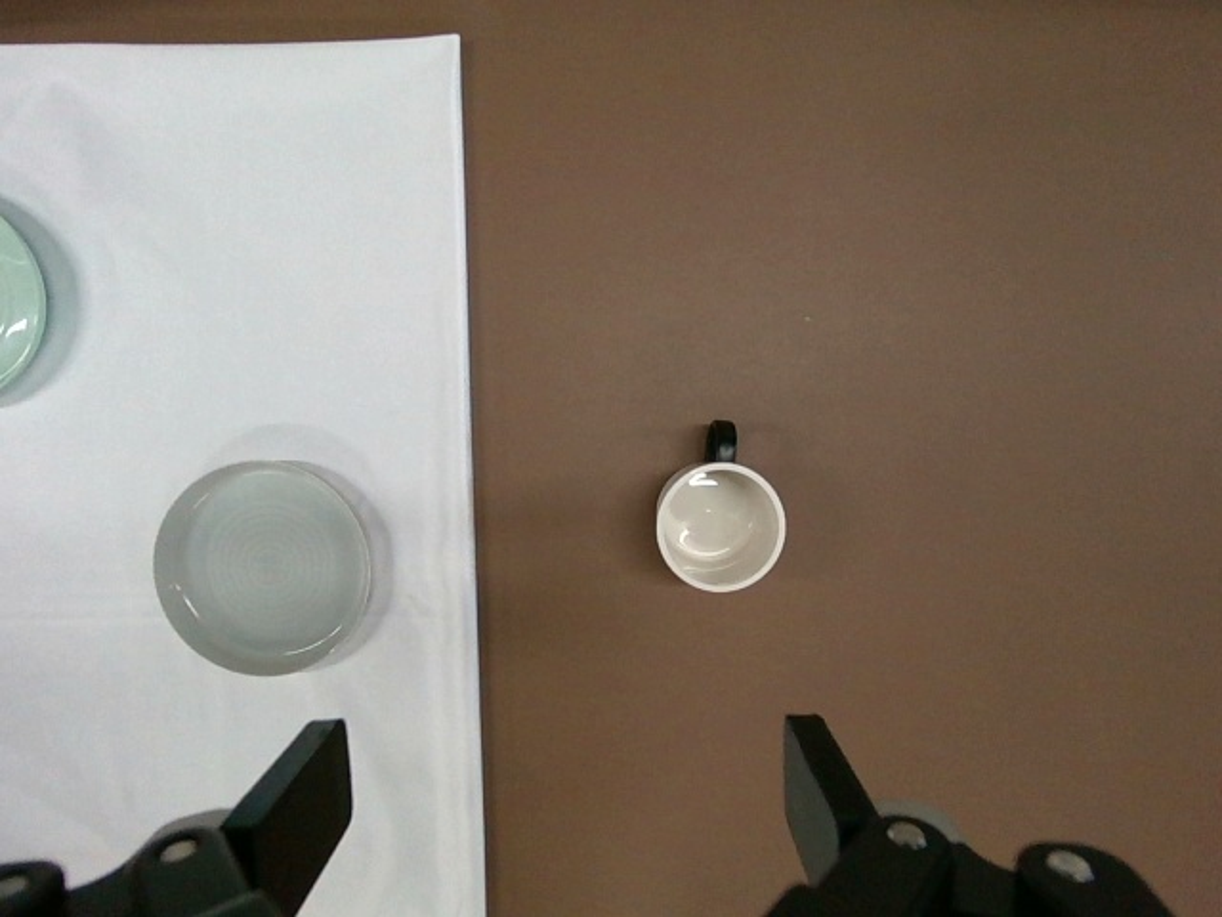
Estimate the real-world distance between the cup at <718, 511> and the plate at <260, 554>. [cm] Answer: 39
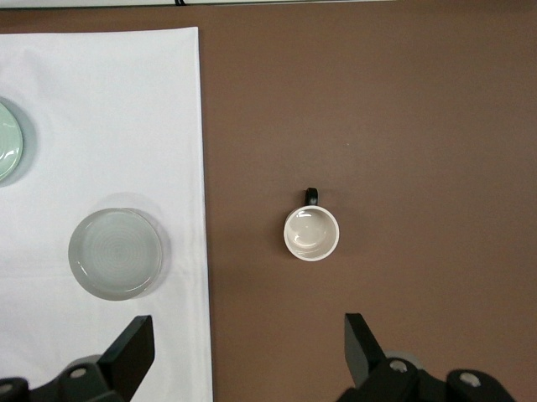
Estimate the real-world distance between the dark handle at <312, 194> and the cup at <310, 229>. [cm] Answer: 8
